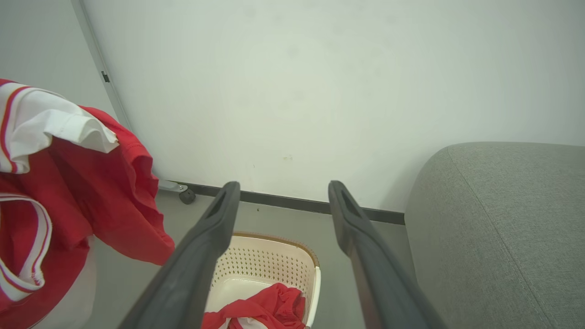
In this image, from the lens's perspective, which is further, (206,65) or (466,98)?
(206,65)

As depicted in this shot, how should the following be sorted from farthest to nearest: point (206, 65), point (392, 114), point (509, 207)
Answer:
point (206, 65) → point (392, 114) → point (509, 207)

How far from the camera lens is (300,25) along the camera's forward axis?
52.0 cm

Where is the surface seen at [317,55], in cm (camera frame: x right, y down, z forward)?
(6.0, -30.9, 54.5)

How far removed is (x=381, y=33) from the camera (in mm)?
481

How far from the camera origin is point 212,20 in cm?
57.1

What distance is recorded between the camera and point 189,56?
2.119 feet

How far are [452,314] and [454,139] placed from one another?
1.378ft

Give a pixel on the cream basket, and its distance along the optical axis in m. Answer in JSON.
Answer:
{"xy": [265, 265], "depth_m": 0.578}

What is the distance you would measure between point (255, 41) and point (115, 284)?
0.775 m

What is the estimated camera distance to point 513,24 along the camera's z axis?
0.400 metres

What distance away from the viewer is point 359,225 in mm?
84

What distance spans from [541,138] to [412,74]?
1.073ft

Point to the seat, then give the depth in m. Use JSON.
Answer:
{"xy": [502, 219], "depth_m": 0.289}

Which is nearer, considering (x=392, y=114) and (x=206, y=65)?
(x=392, y=114)

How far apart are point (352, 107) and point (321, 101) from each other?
8.4 cm

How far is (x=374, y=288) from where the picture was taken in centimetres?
6.3

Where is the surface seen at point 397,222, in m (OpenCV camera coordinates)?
(0.341, 0.132, 0.727)

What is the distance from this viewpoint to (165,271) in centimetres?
6.6
